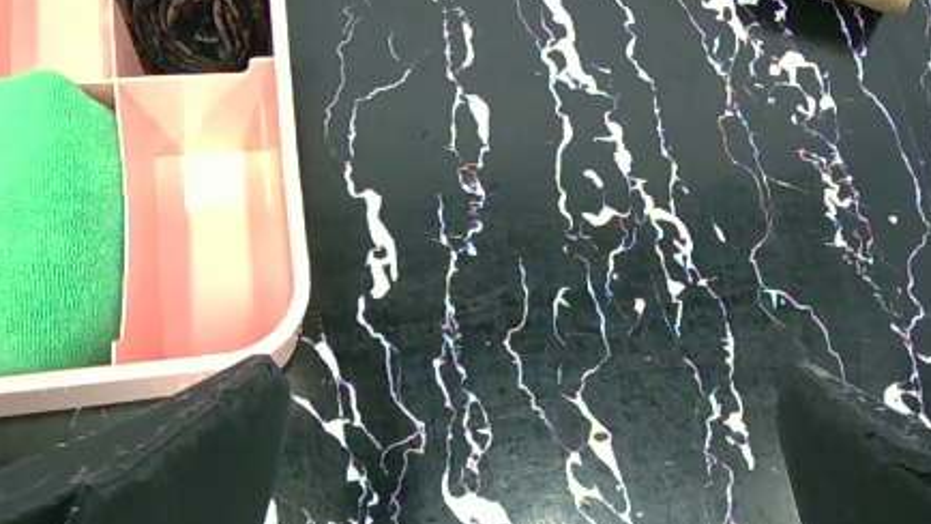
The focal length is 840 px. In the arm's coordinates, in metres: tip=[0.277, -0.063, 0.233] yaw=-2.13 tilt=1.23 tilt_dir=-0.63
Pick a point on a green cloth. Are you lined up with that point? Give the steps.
Green cloth: at (22, 168)
Where the gripper would land if lowered vertically: (433, 496)
Error right in the picture ≈ -0.151 m
Error up in the picture ≈ 0.094 m
Picture right, in the arm's axes = (cos(yaw), sin(yaw)) = (cos(-2.13), sin(-2.13)) = (-0.531, -0.848)
Picture up, in the arm's axes = (-sin(yaw), cos(yaw)) = (0.848, -0.531)
Move = error right × picture right + error up × picture up = -0.151 × (-0.531, -0.848) + 0.094 × (0.848, -0.531) = (0.160, 0.078) m
Goal = tip + move = (0.277, -0.063) + (0.160, 0.078) = (0.437, 0.015) m
Distance to move = √(0.160² + 0.078²) = 0.178 m
Lined up (within 0.02 m)? 0.178 ≥ 0.02, so no
